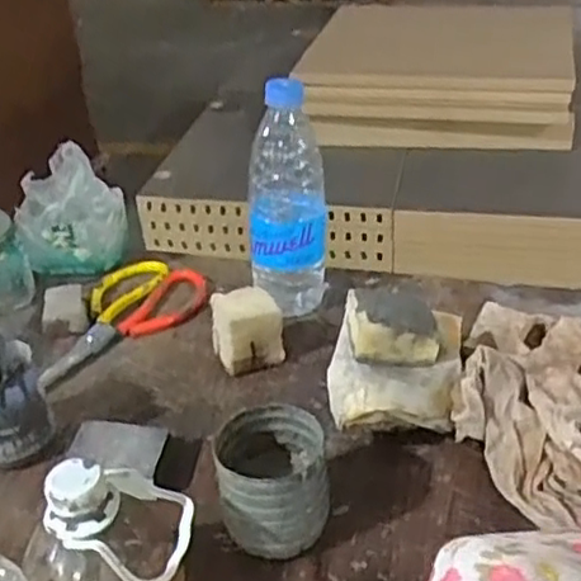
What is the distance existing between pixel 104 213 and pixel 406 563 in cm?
46.3

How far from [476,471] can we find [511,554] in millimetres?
364

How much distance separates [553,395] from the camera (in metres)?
0.557

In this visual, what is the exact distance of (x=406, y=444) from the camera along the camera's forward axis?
0.601 m

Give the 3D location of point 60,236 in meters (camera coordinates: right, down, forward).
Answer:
(-0.213, -0.050, 0.746)

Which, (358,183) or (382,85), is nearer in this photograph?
(382,85)

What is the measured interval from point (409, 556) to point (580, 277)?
1.040 meters

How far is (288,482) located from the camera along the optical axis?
1.569 feet

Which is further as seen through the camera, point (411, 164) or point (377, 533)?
point (411, 164)

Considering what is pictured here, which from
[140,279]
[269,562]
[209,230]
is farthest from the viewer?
[209,230]

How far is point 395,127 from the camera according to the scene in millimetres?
1528

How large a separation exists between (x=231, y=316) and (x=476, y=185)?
115.7 cm

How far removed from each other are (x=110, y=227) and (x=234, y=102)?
40.95 inches

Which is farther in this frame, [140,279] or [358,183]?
[358,183]

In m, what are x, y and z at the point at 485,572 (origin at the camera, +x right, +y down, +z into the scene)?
(0.051, 0.074, 0.211)

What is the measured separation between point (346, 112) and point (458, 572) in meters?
1.371

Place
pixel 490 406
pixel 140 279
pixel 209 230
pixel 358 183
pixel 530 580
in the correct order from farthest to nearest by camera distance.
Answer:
pixel 358 183
pixel 209 230
pixel 140 279
pixel 490 406
pixel 530 580

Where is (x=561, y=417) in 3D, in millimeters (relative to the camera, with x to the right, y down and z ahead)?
(182, 86, 537)

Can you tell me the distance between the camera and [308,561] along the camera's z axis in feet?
1.691

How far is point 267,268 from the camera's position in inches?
27.56

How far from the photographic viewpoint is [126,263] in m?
0.787

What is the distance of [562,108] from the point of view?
147.3cm

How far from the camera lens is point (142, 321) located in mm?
730
